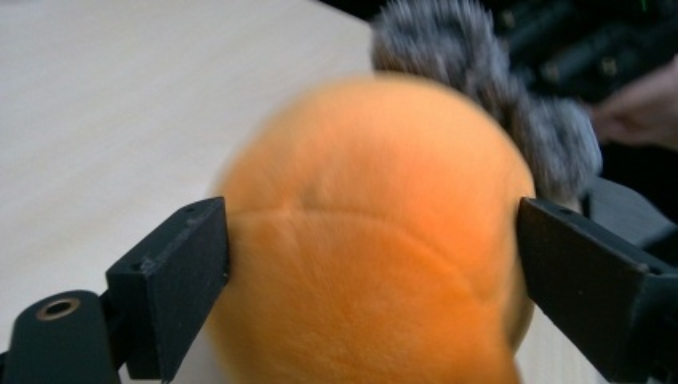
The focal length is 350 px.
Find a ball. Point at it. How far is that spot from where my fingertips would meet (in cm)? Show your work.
Where the fingertips would meet: pixel (368, 215), depth ≈ 11.4 cm
Ball: pixel (368, 240), depth ≈ 7.9 cm
Forward = object depth − fingertip depth = 7.9 − 11.4 = -3.5 cm
Right of the fingertips ≈ -0.3 cm
Down from the fingertips ≈ 0.4 cm
Total distance = √(forward² + right² + down²) = √((-3.5)² + (-0.3)² + 0.4²) = 3.5 cm
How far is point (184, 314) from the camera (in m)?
0.068
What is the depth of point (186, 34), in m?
0.317
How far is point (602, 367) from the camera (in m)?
0.067
